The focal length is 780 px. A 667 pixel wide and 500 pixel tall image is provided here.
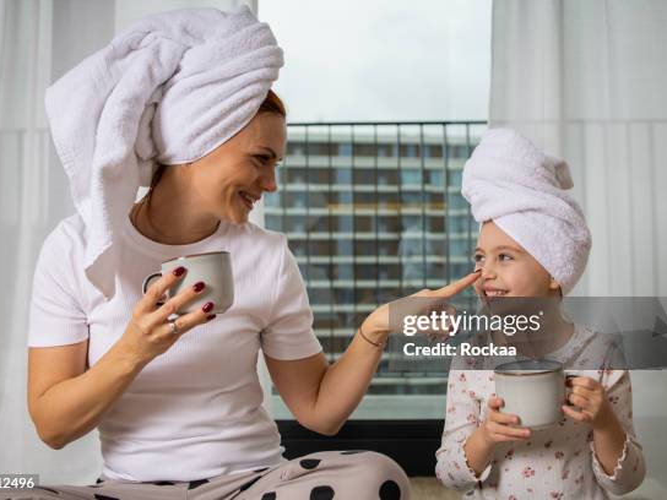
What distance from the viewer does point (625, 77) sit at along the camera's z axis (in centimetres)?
204

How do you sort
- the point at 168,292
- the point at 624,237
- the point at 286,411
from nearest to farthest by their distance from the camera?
the point at 168,292 < the point at 624,237 < the point at 286,411

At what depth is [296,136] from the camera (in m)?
2.94

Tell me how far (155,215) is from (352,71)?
1371 mm

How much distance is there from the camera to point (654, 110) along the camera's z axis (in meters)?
2.03

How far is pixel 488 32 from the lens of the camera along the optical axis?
2299mm

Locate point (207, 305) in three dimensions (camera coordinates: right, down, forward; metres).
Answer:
(-0.16, 0.07, 0.97)

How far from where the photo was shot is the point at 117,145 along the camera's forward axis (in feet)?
3.43

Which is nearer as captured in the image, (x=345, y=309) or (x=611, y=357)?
(x=611, y=357)

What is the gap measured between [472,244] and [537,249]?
1373 mm

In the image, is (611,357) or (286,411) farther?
(286,411)

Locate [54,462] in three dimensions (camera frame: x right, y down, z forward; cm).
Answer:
(-73, 56, 203)

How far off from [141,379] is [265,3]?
1.52m

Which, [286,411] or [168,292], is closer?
[168,292]

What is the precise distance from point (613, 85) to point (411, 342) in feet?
3.80

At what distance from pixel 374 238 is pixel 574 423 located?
1711mm

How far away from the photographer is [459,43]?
2.31 metres

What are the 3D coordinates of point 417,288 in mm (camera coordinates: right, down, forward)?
(292, 134, 2704)

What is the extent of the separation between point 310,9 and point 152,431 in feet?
5.22

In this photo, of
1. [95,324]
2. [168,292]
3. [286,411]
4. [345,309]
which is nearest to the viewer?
[168,292]

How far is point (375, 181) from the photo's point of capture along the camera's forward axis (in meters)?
2.89

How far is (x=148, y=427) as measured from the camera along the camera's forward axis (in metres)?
1.17

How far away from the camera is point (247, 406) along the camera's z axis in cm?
123
